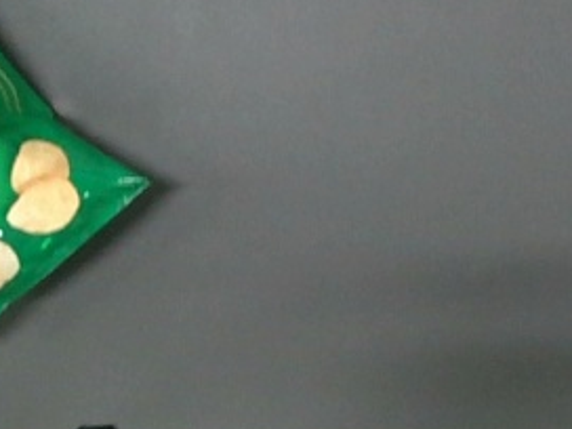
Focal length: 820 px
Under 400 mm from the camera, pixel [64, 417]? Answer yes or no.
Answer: no
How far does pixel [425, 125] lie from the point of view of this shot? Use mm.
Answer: 542 mm
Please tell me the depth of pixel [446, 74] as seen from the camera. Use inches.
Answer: 21.0 in
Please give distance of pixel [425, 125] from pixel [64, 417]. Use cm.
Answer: 32.0 cm
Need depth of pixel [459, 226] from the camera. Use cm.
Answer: 55.1 cm
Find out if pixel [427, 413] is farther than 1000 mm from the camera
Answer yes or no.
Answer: no
